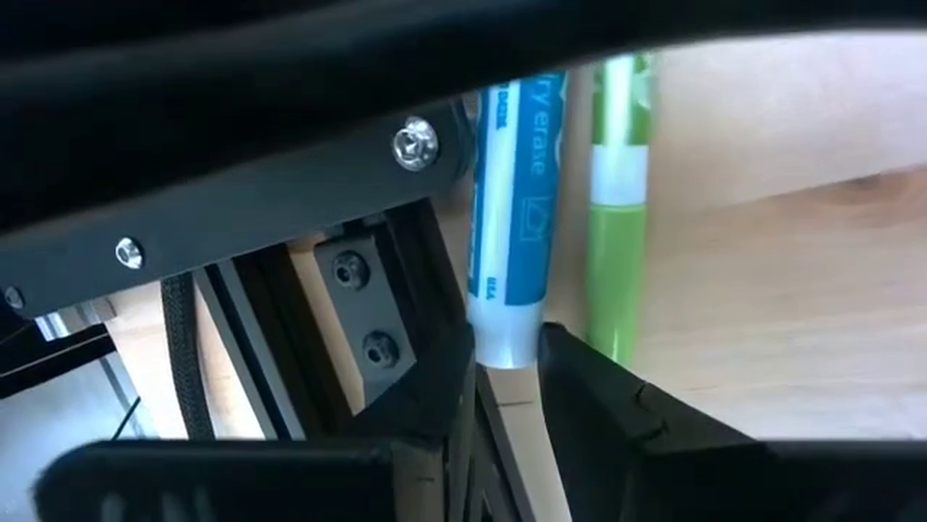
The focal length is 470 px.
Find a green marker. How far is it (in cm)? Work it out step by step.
Location: (623, 73)
Endpoints: (591, 207), (645, 209)
Span in the image = sqrt((645 - 591)^2 + (209 - 207)^2) = 54 px
Actual span ≈ 1.0 cm
Distance from the camera = focal length * actual span / span in the image = 470 * 1.0 / 54 = 8.7 cm
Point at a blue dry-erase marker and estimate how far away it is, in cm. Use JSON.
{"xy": [519, 125], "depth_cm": 8.5}
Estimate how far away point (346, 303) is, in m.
0.110
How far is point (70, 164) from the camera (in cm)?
8.2
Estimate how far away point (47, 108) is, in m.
0.072
